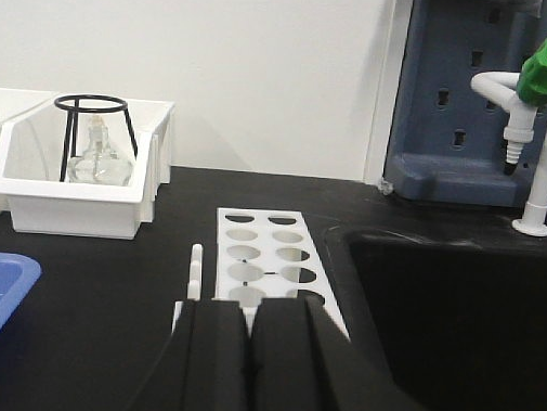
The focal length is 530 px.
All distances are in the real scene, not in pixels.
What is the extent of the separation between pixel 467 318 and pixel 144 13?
1.929 ft

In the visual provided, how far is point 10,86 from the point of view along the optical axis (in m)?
0.779

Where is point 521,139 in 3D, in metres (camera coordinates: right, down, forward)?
(0.224, -0.060, 0.499)

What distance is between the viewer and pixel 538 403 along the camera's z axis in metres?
0.717

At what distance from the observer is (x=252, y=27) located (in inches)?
29.73

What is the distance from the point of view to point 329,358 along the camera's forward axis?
0.306ft

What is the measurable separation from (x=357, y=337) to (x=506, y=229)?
0.346 meters

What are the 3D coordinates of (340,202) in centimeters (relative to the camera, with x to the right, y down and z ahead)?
(9.2, -0.4, 74.3)

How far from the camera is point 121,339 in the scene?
0.418m

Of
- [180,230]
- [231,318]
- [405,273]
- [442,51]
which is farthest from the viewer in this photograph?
[442,51]

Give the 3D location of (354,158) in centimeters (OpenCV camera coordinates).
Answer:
(12.4, -7.1, 82.9)

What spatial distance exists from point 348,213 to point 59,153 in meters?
0.381

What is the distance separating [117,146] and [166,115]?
7.2 centimetres

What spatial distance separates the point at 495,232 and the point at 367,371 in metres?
0.651

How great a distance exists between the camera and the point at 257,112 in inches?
31.50

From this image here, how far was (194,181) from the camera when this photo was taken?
2.513 ft

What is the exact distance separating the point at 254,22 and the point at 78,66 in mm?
263

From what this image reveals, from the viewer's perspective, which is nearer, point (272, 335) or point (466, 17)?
point (272, 335)

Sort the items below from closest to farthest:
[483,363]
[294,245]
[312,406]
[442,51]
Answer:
[312,406], [294,245], [483,363], [442,51]

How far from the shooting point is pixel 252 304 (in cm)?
32.3

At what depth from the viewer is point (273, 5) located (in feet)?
2.446

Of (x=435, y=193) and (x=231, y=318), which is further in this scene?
(x=435, y=193)

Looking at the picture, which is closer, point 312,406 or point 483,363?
point 312,406
